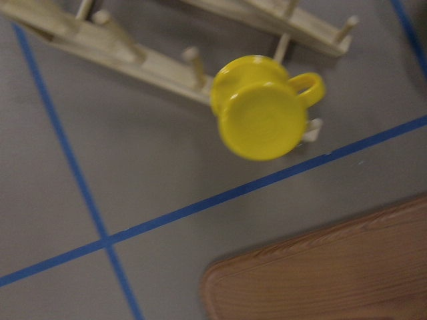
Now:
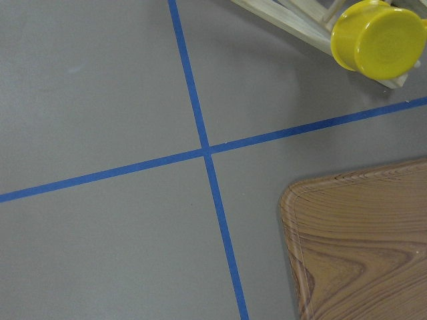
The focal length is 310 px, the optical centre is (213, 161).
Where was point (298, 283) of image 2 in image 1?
out of view
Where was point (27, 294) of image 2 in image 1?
out of view
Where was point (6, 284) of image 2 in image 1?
out of view
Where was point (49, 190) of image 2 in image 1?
out of view
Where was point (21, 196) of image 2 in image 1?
out of view
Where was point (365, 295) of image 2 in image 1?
out of view
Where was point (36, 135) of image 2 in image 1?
out of view
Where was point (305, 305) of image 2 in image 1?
out of view
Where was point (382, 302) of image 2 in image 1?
out of view
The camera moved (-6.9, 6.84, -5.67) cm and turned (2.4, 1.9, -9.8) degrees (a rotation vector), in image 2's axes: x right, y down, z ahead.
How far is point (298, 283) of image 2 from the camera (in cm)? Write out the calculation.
Same point in image 1: out of view, so can't triangulate
Depth by eye ≈ 37.3 cm
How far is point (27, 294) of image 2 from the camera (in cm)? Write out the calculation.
Same point in image 1: out of view, so can't triangulate
Depth by eye ≈ 39.0 cm
